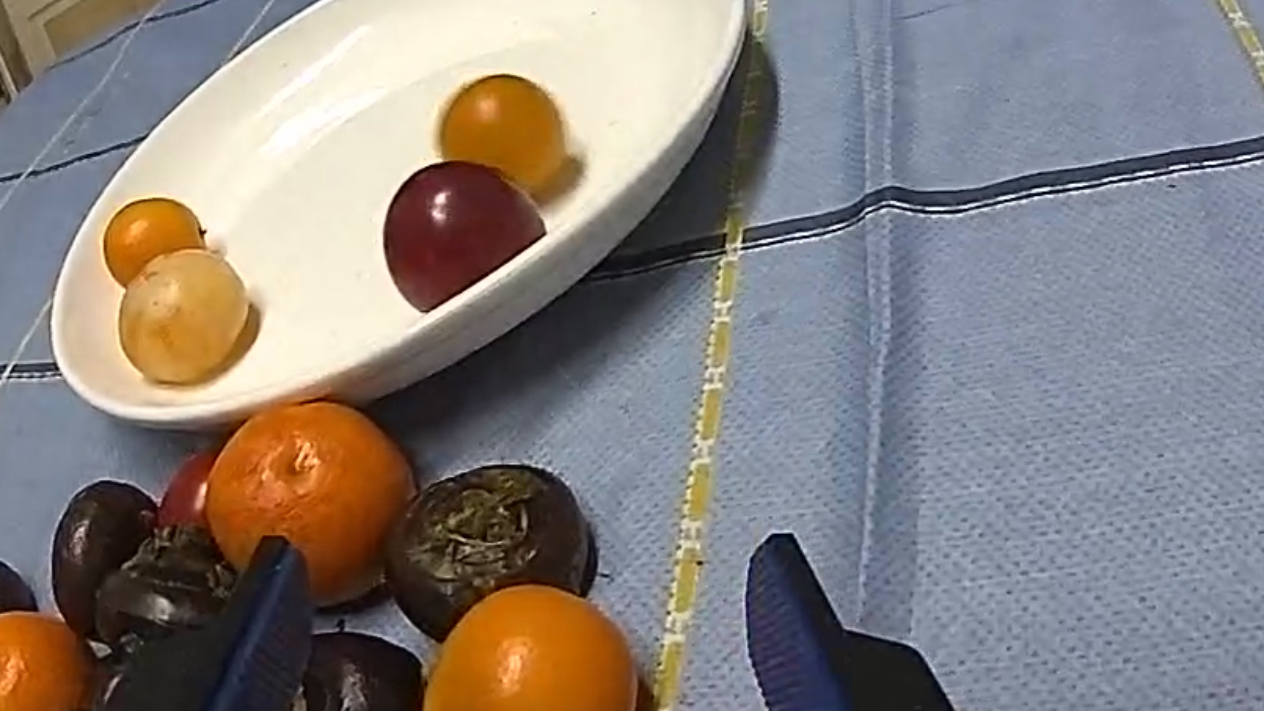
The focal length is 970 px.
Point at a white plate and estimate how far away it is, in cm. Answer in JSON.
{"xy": [617, 10], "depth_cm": 33.9}
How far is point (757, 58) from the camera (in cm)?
30.3
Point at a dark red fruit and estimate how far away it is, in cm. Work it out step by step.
Location: (460, 223)
Edges: (389, 267), (509, 184)
Span in the image = √((509 - 389)² + (267 - 184)²) = 146 px
Actual span ≈ 3.6 cm
Distance = focal length × actual span / span in the image = 970 × 3.6 / 146 = 23.9 cm
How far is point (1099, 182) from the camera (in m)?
0.204
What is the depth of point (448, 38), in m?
0.388
